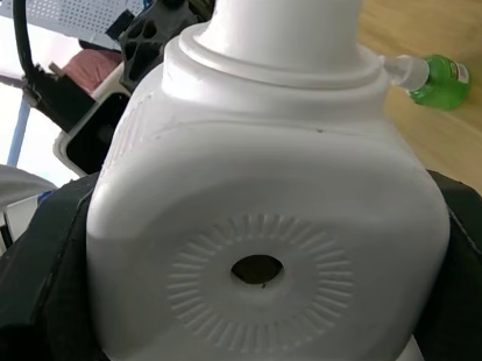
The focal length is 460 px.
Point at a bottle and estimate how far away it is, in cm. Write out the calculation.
Pixel: (436, 82)
Edge pixels: (426, 57), (426, 106)
Size in the image = 106 - 57 = 49 px
Real size ~ 4.2 cm
Depth = focal length * real size / size in the image = 460 * 4.2 / 49 = 39.4 cm
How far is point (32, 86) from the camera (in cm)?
21.2
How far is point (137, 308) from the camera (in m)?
0.07
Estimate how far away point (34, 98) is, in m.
0.21
